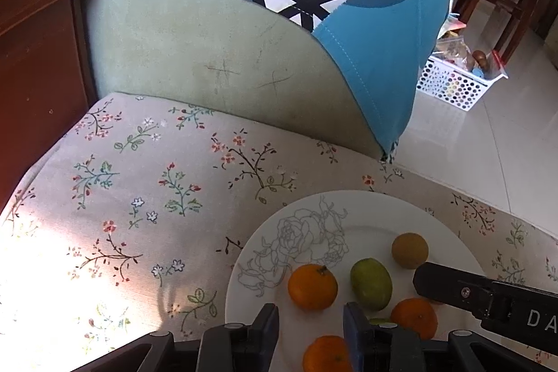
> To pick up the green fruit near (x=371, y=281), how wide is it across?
2.7 centimetres, roughly.
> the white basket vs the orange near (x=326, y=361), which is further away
The white basket is further.
